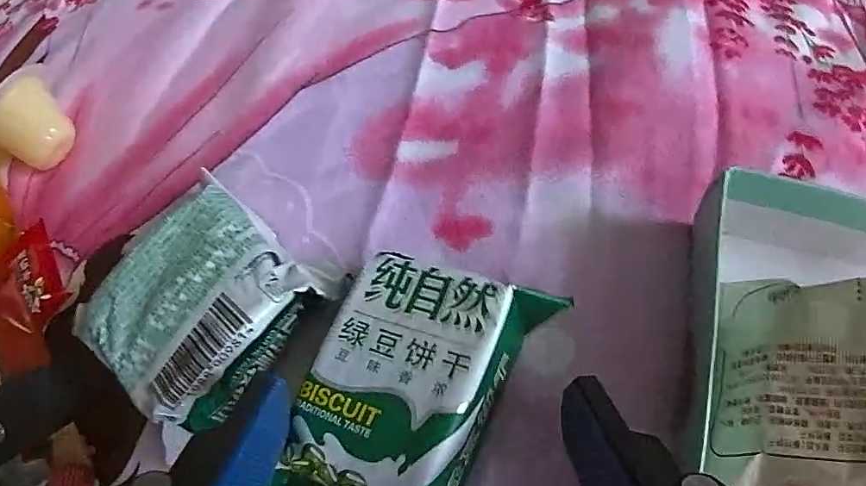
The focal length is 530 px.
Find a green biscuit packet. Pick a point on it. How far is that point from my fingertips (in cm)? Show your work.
Where the fingertips would meet: at (425, 387), depth ≈ 12.9 cm
Green biscuit packet: at (402, 393), depth ≈ 11.5 cm
Ahead = object depth - fingertip depth = 11.5 - 12.9 = -1.4 cm
Right of the fingertips ≈ -0.5 cm
Down from the fingertips ≈ -0.3 cm
Distance = sqrt(ahead^2 + right^2 + down^2) = sqrt((-1.4)^2 + (-0.5)^2 + (-0.3)^2) = 1.5 cm
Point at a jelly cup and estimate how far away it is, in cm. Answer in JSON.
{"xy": [28, 125], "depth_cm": 18.0}
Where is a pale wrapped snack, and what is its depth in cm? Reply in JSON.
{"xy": [852, 393], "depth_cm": 8.7}
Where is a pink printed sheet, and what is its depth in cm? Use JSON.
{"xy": [498, 83], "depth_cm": 18.7}
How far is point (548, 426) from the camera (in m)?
0.129
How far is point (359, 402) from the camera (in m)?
0.115
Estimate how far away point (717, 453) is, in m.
0.103
